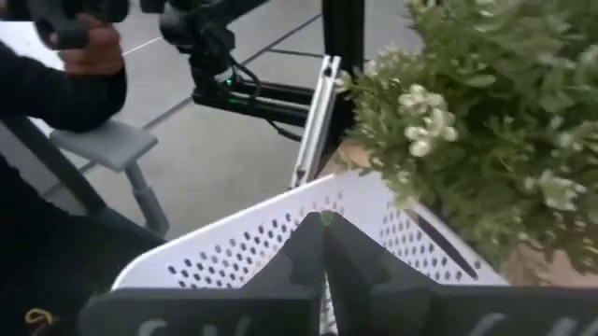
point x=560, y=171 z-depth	13.0 cm
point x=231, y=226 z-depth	20.1 cm
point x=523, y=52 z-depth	12.9 cm
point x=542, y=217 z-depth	13.4 cm
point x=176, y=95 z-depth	212.4 cm
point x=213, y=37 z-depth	44.3 cm
